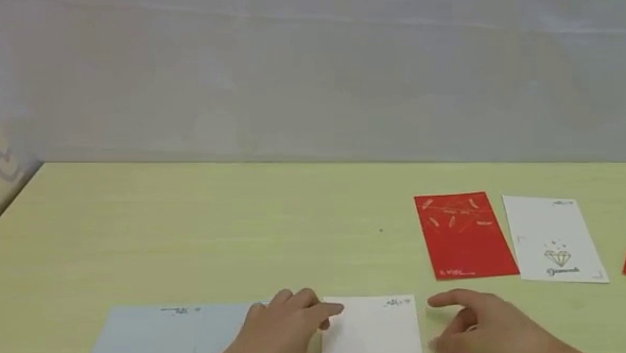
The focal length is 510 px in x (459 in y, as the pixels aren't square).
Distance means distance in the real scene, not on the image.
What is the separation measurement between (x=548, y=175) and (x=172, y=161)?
1.649 feet

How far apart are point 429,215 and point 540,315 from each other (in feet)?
0.58

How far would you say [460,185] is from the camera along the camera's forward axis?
647 millimetres

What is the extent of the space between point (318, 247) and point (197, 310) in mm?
144

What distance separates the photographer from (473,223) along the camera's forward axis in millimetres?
599

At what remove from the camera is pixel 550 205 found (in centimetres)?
61.2

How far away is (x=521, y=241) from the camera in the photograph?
1.873 feet

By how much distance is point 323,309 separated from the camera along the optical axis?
461 millimetres

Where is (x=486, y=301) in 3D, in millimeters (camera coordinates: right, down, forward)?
(153, 122, 443)

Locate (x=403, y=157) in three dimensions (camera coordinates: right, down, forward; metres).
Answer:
(0.122, -0.029, 0.671)

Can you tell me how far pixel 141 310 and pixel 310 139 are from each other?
28.5 centimetres

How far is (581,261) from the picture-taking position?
1.777 feet

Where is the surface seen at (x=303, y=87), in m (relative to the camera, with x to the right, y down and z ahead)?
(-0.011, -0.121, 0.620)

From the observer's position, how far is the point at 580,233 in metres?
0.57

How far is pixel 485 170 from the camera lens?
663mm

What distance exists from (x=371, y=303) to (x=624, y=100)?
0.45m

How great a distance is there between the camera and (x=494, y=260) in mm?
554

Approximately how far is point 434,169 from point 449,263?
0.547ft
